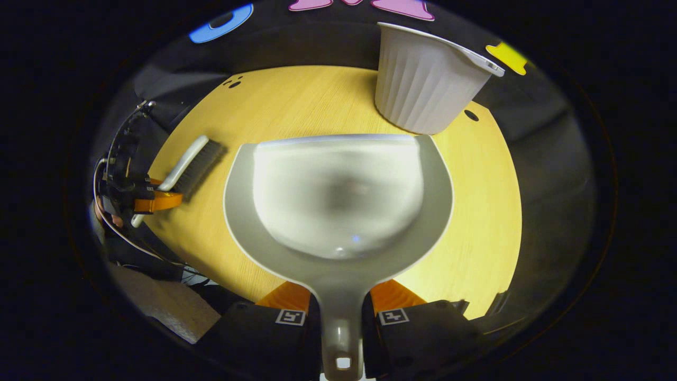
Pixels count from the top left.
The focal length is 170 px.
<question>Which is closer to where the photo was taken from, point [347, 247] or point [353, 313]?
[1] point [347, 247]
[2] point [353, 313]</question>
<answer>[2]</answer>
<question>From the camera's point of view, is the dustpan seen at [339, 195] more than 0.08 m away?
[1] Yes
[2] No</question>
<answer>[1]</answer>
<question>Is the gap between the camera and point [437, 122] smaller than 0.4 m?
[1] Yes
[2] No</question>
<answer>[1]</answer>
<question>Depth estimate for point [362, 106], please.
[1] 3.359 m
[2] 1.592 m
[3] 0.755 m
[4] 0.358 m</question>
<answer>[4]</answer>
